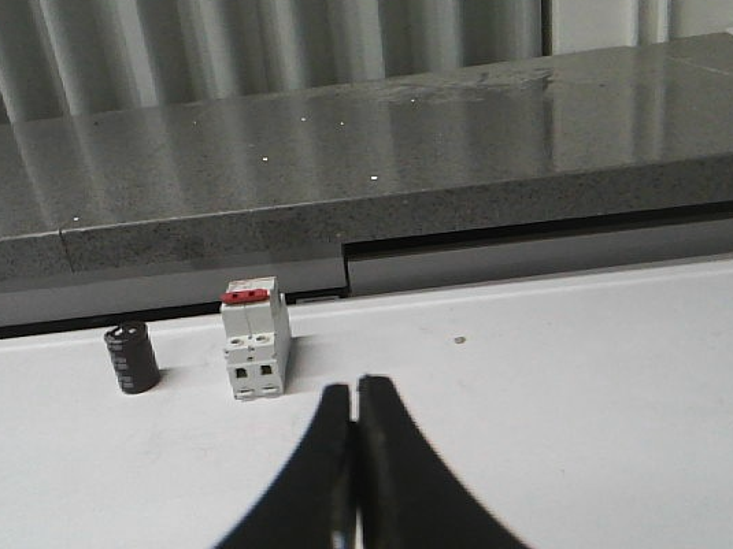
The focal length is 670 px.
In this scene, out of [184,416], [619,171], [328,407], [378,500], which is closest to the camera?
[378,500]

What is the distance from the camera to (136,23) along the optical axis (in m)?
1.04

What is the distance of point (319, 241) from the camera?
1.847ft

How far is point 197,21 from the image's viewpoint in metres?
1.06

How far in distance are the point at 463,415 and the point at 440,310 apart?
14.0cm

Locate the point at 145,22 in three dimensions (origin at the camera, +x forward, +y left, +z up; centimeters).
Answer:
(104.1, 34.5, 39.5)

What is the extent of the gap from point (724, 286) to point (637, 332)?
102 millimetres

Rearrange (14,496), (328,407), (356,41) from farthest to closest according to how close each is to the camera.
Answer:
(356,41) → (14,496) → (328,407)

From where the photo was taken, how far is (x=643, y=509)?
352mm

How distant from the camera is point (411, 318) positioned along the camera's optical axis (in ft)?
1.82

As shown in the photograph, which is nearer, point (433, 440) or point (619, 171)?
point (433, 440)

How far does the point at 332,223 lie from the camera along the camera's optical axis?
1.826 feet

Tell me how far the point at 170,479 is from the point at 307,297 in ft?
0.77

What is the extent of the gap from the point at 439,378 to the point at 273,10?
0.77 meters

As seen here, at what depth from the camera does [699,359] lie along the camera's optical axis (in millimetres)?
461

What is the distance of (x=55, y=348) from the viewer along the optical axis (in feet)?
1.90

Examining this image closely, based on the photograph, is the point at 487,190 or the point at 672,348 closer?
the point at 672,348

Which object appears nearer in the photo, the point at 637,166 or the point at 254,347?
the point at 254,347

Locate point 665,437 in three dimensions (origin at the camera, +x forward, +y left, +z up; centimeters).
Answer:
(39.8, -17.1, -9.3)

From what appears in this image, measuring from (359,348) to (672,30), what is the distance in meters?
0.85

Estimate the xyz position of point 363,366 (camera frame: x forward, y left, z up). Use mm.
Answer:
(499, 2, -67)

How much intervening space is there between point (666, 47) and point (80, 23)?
2.965 feet

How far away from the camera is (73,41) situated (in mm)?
1061
